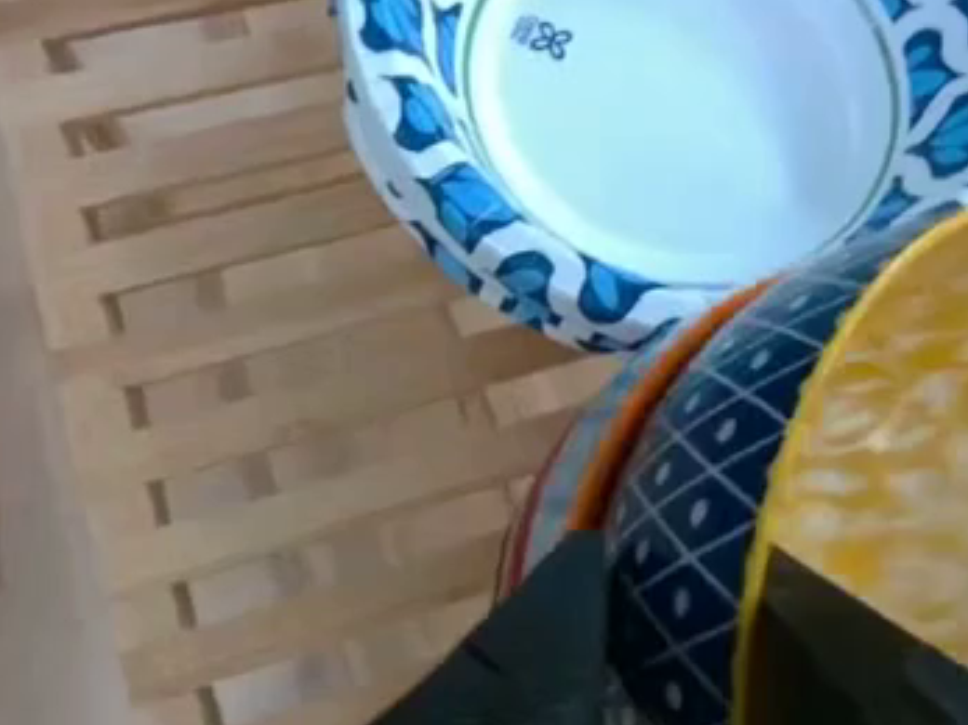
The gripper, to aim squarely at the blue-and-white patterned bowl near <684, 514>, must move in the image up.
